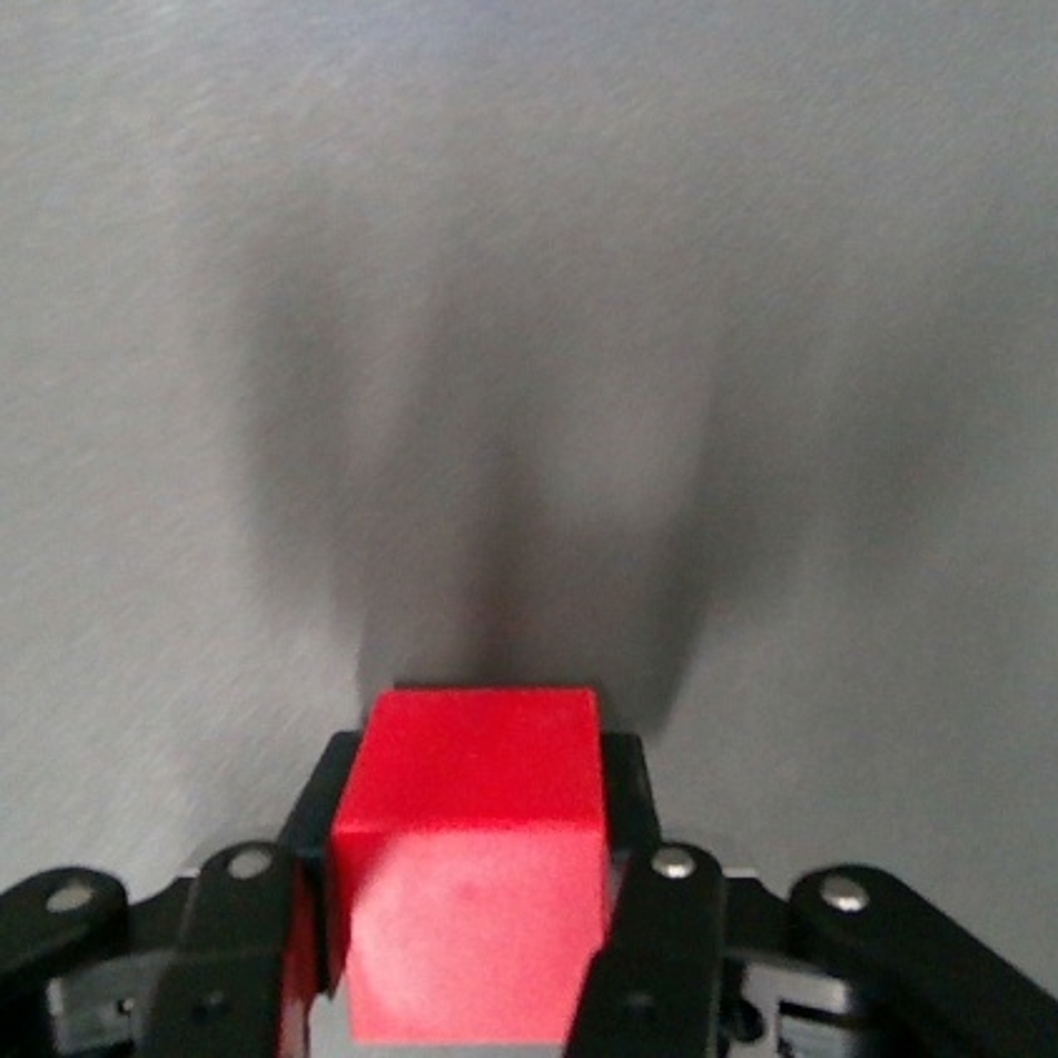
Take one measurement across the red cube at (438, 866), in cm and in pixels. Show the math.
True size ≈ 3.3 cm
Edge pixels: (332, 866), (610, 866)
Apparent size = 610 − 332 = 278 px
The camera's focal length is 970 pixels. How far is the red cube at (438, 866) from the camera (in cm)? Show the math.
Depth = focal length × true size ÷ apparent size = 970 × 3.3 ÷ 278 = 11.5 cm
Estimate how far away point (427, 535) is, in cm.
14.5
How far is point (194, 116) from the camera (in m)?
0.128
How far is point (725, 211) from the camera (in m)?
0.135
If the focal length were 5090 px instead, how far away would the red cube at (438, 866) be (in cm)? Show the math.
Depth = focal length × true size ÷ apparent size = 5090 × 3.3 ÷ 278 = 60.4 cm
